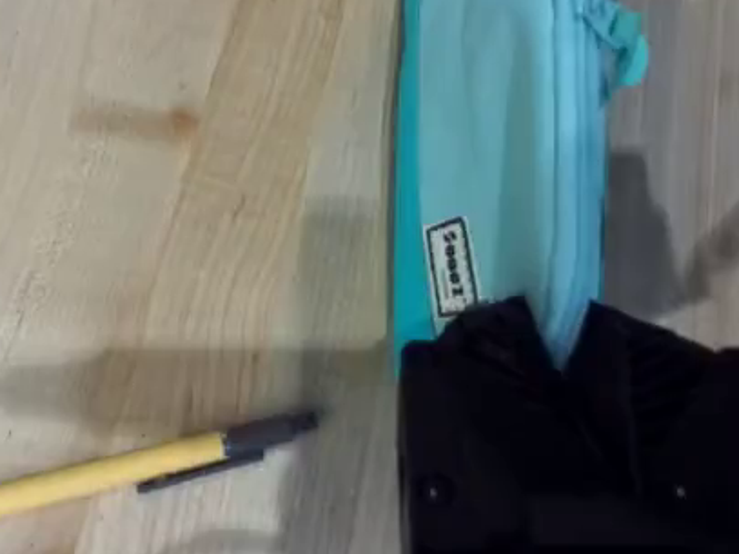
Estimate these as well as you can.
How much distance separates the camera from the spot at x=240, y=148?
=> 10.5 inches.
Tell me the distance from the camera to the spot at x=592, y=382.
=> 6.5 inches.
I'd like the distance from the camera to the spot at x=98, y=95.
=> 10.3 inches.
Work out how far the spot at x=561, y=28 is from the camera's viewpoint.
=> 7.9 inches.
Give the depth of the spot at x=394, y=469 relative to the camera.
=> 9.8 inches.
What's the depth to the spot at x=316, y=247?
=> 10.4 inches.
